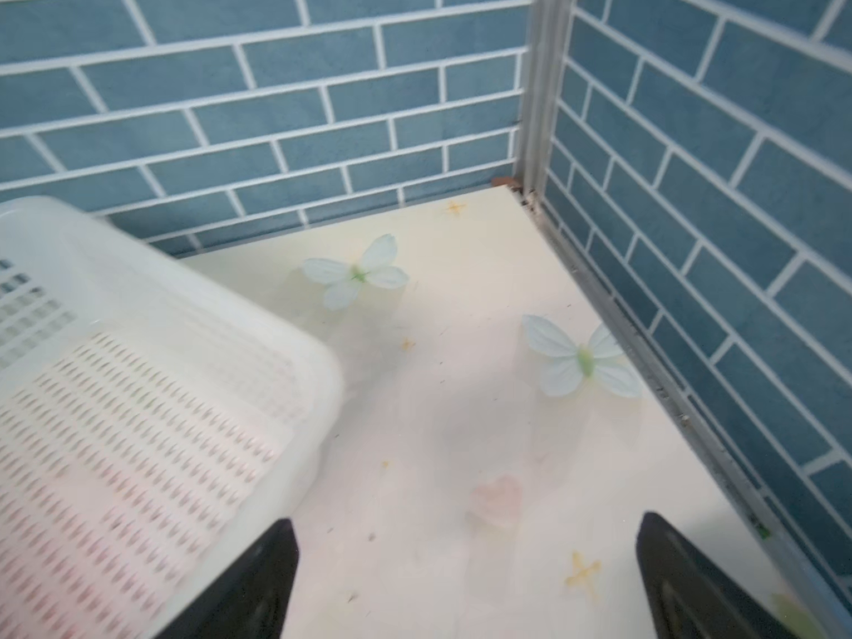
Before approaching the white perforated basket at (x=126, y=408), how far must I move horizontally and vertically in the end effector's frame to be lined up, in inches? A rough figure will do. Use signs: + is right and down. (-11, 4)
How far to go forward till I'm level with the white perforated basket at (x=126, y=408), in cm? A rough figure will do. 18
